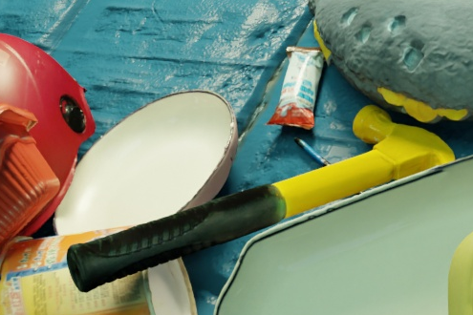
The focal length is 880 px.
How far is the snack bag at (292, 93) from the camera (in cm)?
77.8
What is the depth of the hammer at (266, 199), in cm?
61.1
